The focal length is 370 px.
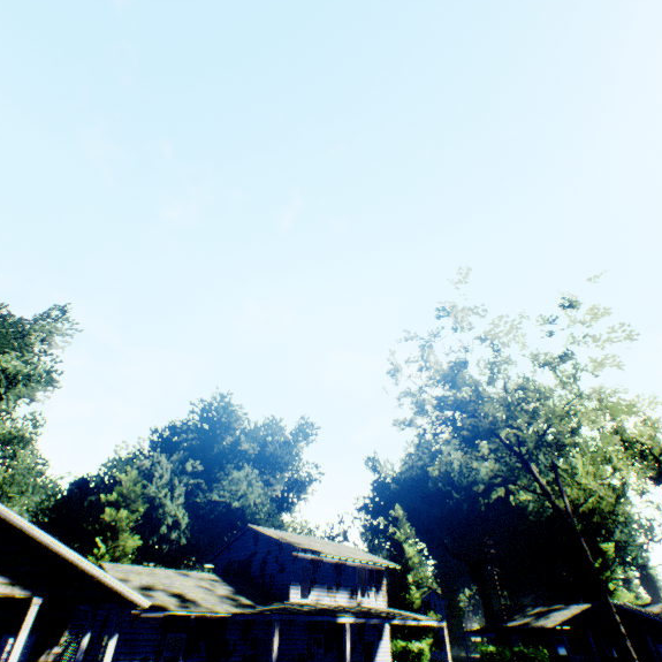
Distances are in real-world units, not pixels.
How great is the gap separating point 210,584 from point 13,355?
1058 inches

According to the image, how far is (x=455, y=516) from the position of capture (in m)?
64.3

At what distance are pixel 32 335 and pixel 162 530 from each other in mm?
25795

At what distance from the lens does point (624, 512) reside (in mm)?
25138

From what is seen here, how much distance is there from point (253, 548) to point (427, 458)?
5252 centimetres

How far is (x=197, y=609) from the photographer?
62.8 feet

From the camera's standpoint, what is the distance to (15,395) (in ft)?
119

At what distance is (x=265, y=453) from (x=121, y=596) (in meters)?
36.2

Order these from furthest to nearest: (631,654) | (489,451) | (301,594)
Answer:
(489,451) → (301,594) → (631,654)

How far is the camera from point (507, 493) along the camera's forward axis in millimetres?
63067

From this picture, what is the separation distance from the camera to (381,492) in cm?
7273

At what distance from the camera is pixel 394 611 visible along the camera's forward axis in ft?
88.4

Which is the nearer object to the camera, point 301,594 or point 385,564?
point 301,594

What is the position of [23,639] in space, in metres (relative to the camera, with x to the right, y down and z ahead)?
(-8.55, 8.60, 10.22)

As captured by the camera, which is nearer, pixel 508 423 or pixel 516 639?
pixel 508 423

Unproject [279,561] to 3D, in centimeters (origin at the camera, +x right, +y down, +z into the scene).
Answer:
(-369, 1644, 2641)

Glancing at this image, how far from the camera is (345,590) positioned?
27721 millimetres

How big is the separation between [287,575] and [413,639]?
1400 inches

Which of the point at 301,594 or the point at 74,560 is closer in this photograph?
the point at 74,560

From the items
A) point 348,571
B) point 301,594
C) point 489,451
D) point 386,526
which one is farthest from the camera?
point 386,526

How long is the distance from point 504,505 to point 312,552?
52.7 m

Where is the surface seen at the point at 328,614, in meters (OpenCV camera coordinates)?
(-0.13, 15.37, 20.17)

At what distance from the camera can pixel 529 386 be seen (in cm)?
2514
